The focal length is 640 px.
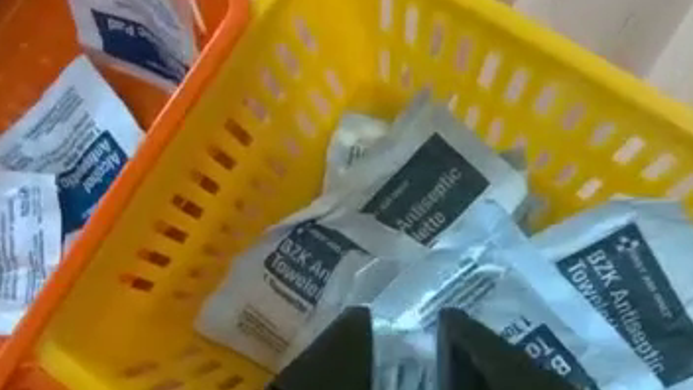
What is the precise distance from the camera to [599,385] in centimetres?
13.6

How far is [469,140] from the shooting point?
164 mm

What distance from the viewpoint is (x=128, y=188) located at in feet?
0.433

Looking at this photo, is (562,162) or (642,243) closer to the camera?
(642,243)

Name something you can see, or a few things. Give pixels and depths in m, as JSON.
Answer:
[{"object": "white packets", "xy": [638, 304], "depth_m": 0.136}]

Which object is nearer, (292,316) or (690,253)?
(690,253)

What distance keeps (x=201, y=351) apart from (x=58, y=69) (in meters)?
0.099

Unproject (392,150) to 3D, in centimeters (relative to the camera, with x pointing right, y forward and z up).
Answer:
(1.2, 17.0, 1.1)

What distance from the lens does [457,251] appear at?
0.466ft

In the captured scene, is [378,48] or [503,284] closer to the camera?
[503,284]

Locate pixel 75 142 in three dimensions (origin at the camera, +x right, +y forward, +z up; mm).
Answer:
(-80, 188, 15)

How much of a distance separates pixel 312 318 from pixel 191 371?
0.033m

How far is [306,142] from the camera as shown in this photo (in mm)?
178

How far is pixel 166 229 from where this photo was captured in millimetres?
148

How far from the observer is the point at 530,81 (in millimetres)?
139

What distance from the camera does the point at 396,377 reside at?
134 mm

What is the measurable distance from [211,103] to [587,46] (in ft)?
0.360

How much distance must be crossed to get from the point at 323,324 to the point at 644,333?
0.073 meters
